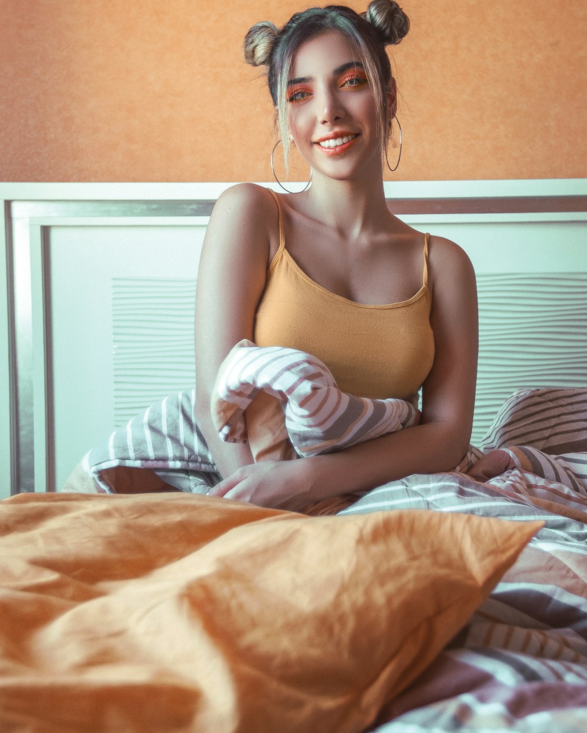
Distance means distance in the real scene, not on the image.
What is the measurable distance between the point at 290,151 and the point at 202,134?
0.21 m

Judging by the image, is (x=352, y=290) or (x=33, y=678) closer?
(x=33, y=678)

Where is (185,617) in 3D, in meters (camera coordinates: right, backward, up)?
(-0.05, -0.38, -0.12)

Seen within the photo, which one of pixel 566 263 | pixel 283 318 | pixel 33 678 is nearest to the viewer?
pixel 33 678

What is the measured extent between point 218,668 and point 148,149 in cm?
168

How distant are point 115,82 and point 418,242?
96cm

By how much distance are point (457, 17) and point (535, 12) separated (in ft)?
0.59

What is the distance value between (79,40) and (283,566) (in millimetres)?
1749

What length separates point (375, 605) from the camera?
1.24 ft

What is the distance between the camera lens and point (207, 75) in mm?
1856

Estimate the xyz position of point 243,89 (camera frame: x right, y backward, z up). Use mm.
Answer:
(-115, -1850, 640)

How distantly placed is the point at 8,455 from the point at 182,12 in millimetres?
1065

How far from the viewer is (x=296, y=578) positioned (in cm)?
41

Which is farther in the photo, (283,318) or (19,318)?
(19,318)

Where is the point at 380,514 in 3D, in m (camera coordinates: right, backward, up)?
(0.05, -0.44, -0.08)

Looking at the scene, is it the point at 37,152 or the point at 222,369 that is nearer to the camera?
the point at 222,369

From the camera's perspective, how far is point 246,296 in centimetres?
112

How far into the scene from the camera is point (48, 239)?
1.71 metres

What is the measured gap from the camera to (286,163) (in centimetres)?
137

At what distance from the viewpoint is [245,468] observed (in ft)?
3.08

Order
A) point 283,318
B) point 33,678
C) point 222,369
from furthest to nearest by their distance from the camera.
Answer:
point 283,318, point 222,369, point 33,678

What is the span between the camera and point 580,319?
5.47ft

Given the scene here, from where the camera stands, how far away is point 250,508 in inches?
23.6
